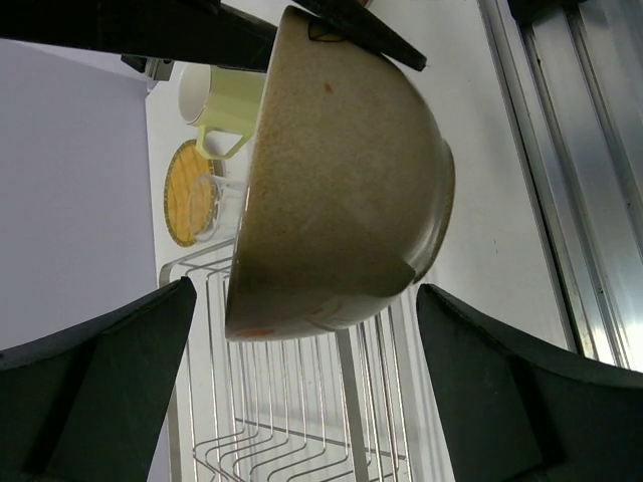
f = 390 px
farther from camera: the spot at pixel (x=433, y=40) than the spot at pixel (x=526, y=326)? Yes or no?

yes

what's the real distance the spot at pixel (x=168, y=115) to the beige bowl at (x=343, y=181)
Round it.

0.77 m

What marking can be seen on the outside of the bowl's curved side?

Small brown speckles

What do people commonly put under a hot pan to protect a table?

A trivet

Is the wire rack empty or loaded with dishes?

It looks empty

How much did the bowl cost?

The photo can't show what the bowl cost.

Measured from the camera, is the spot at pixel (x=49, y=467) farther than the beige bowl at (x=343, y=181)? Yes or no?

no

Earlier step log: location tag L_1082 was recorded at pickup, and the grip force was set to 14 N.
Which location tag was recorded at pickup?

The location tag recorded at pickup was L_1082.

